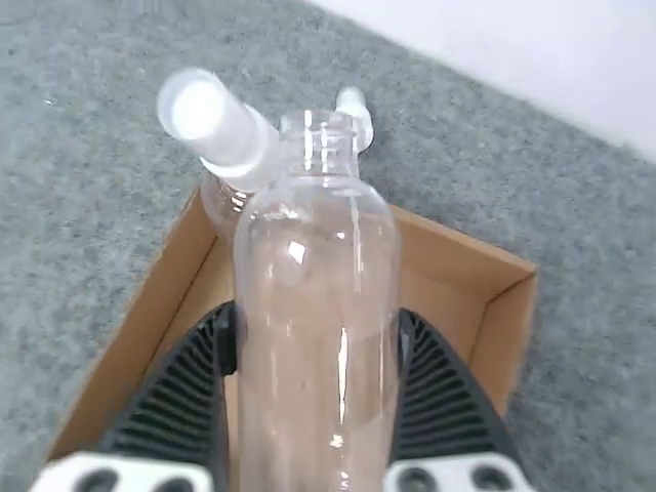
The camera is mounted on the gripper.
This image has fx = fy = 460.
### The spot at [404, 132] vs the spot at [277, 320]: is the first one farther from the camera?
yep

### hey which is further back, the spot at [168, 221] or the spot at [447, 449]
the spot at [168, 221]

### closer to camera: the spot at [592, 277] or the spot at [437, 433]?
the spot at [437, 433]

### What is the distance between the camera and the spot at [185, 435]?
8.9 centimetres

